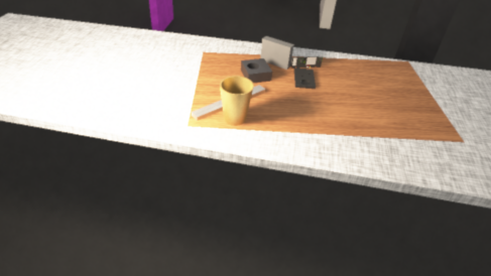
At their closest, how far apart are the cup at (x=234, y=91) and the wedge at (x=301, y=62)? 0.27 metres
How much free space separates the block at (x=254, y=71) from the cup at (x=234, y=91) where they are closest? 0.13 metres
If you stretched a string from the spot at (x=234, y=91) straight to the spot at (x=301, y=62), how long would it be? 0.31 metres
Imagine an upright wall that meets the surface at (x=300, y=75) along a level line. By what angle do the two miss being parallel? 89 degrees
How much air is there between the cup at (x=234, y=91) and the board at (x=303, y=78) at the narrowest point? 0.19 metres
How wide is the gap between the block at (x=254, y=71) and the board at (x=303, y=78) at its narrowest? 0.07 metres
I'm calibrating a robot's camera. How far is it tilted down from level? 42 degrees
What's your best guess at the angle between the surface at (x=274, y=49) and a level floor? 90 degrees
